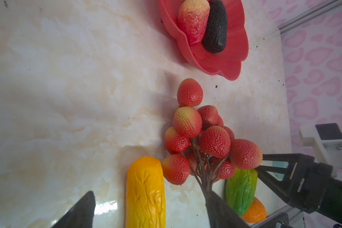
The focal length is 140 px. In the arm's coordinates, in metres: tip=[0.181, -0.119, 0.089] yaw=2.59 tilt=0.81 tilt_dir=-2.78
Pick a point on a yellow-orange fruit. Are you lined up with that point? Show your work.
Yellow-orange fruit: pixel (145, 199)
Going straight down, the gripper lands at: (111, 175)
Gap right in the picture ≈ 0.025 m
Gap up in the picture ≈ -0.019 m
Picture right, in the arm's axes = (cos(yaw), sin(yaw)) = (cos(2.59), sin(2.59)) = (-0.852, 0.524)
Picture up, in the arm's axes = (-sin(yaw), cos(yaw)) = (-0.524, -0.852)
Move = gap right × picture right + gap up × picture up = 0.025 × (-0.852, 0.524) + (-0.019) × (-0.524, -0.852) = (-0.011, 0.029) m
New position = tip + move = (0.181, -0.119) + (-0.011, 0.029) = (0.170, -0.090) m
Length of the move = √((-0.011)² + 0.029²) = 0.031 m
Lined up (within 0.02 m)? 0.031 ≥ 0.02, so no
